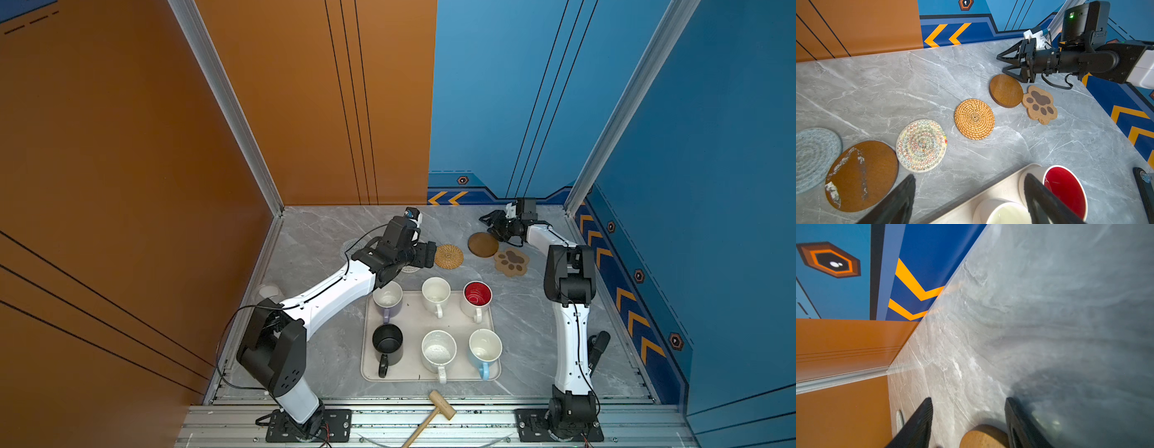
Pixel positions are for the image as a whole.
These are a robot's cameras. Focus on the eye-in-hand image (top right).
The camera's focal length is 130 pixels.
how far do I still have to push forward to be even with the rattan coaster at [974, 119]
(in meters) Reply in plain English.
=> To be level with the rattan coaster at [974, 119], the gripper must still advance 0.220 m.
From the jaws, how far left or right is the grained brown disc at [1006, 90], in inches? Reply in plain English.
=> The left/right displacement of the grained brown disc at [1006, 90] relative to the tool tip is 4.4 in to the right.
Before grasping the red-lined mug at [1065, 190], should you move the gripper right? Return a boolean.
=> true
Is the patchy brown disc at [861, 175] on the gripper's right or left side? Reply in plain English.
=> To line up with the patchy brown disc at [861, 175], the gripper must shift left.
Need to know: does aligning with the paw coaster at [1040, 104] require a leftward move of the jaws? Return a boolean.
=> false
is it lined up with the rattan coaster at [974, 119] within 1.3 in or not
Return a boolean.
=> false
